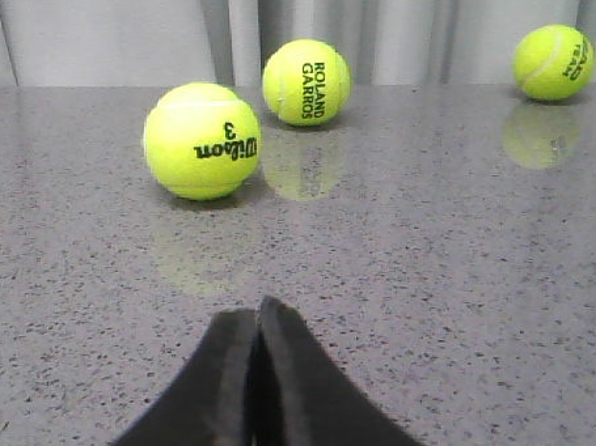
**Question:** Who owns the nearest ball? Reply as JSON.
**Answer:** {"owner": null, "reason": "can't tell from the photo"}

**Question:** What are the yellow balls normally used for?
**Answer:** They are normally hit back and forth with rackets in the game of tennis.

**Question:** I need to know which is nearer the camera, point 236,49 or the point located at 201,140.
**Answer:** point located at 201,140

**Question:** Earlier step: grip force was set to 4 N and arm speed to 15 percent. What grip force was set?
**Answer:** 4 N

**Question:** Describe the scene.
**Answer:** Three yellow-green balls with black printing rest on a speckled grey, slightly shiny surface. A pale wall or panelling is behind them, and the dark tip of the gripper shows at the bottom edge.

